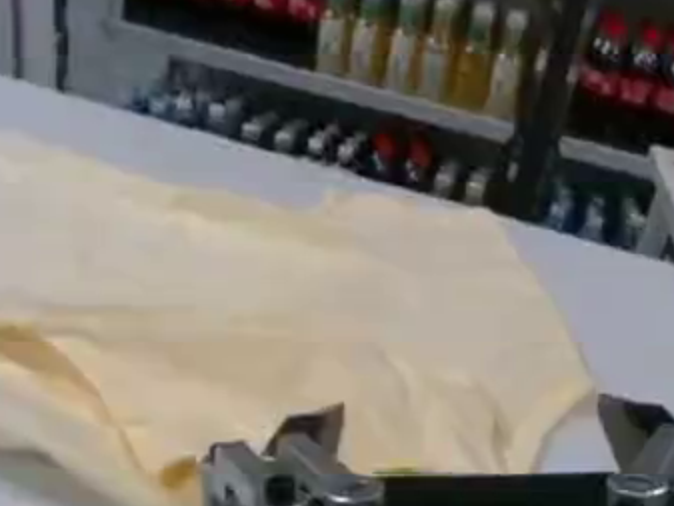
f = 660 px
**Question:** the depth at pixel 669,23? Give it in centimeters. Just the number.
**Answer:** 138.2

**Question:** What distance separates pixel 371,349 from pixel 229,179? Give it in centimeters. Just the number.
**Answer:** 26.3

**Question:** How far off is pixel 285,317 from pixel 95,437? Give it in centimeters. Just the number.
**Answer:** 13.2

